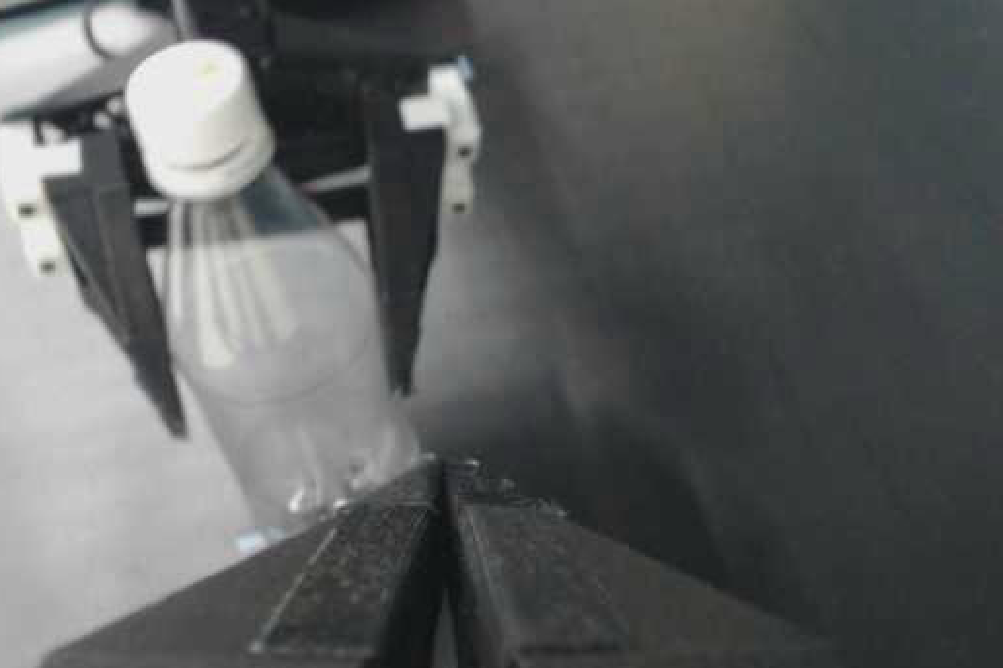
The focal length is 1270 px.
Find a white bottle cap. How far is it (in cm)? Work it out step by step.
Position in the image: (193, 106)
Edge pixels: (175, 46), (223, 194)
Apparent size = sqrt((223 - 175)**2 + (194 - 46)**2) = 156 px
Real size ~ 4.2 cm
Depth = focal length * real size / apparent size = 1270 * 4.2 / 156 = 34.2 cm
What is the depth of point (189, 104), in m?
0.332
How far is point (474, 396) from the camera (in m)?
0.515
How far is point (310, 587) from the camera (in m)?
0.104
